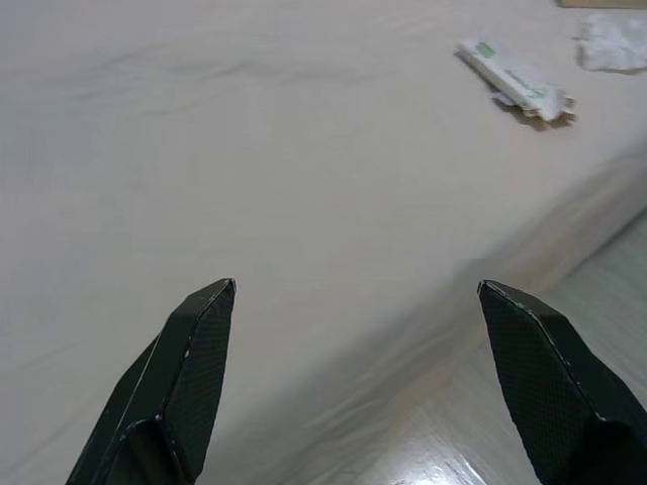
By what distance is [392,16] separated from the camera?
501 millimetres

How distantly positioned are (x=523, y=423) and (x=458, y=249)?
8.44 inches

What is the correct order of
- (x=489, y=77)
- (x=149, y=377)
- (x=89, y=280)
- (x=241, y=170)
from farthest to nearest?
(x=489, y=77)
(x=241, y=170)
(x=89, y=280)
(x=149, y=377)

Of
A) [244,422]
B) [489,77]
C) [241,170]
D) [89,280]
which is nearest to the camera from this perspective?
[244,422]

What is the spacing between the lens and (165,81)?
16.45 inches

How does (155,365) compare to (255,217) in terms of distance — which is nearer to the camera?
(155,365)

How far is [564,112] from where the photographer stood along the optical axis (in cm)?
37.1

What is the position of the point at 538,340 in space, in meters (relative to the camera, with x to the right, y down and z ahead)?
(0.044, 0.021, 0.082)

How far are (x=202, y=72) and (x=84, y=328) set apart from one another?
29.4 cm

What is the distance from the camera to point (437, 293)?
27.5cm

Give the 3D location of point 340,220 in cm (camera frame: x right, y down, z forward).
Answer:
(1.2, -1.1, 30.1)

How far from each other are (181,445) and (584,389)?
7.1 centimetres

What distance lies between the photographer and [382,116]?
376 millimetres

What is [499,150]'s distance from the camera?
1.151 feet

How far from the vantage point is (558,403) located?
0.075m

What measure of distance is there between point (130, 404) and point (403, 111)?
36.2 cm

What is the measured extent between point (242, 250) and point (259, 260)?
1.5 centimetres

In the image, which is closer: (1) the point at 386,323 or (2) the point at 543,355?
(2) the point at 543,355

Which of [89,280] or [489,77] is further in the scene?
[489,77]

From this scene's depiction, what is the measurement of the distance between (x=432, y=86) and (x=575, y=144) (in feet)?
0.469

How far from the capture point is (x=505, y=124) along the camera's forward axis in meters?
0.371

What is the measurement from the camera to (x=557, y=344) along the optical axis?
0.078m

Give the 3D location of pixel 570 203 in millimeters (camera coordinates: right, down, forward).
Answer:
(206, -26, 336)
